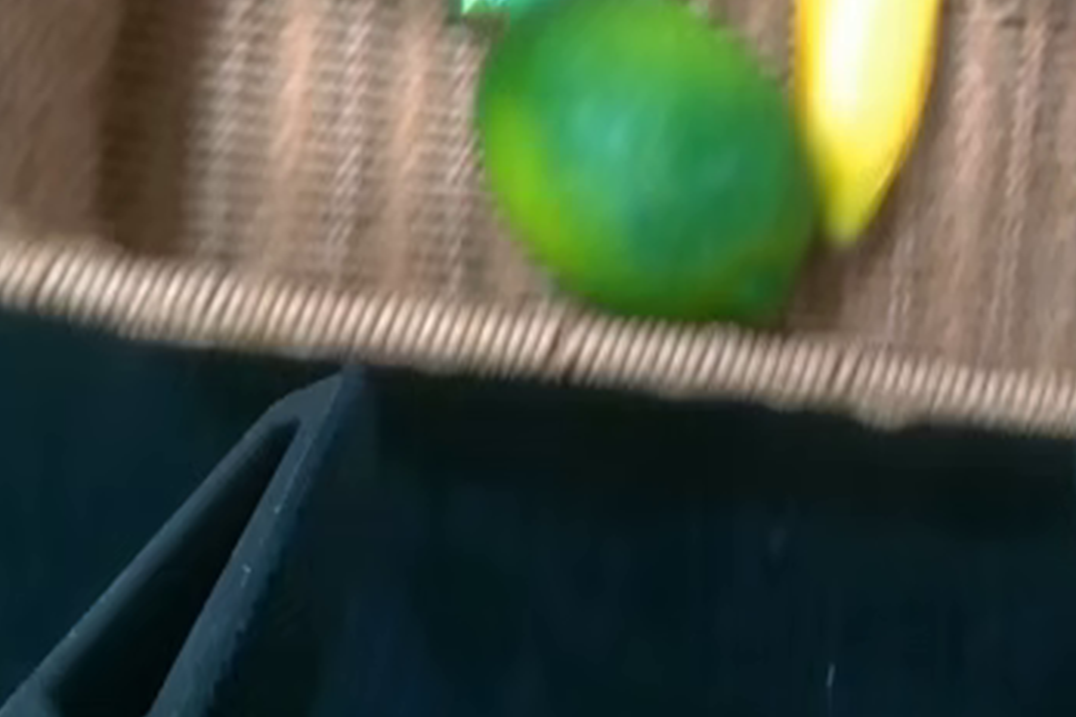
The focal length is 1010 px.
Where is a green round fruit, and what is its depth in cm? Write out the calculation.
Position in the image: (641, 143)
Opposite edges: (483, 154), (805, 154)
Apparent span = 805 − 483 = 322 px
Physical span ≈ 6.6 cm
Depth = focal length × physical span ÷ apparent span = 1010 × 6.6 ÷ 322 = 20.7 cm
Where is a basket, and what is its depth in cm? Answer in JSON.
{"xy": [174, 159], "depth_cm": 25.2}
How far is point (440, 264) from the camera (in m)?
0.256
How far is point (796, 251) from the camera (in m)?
0.212
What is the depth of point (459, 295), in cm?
25.5
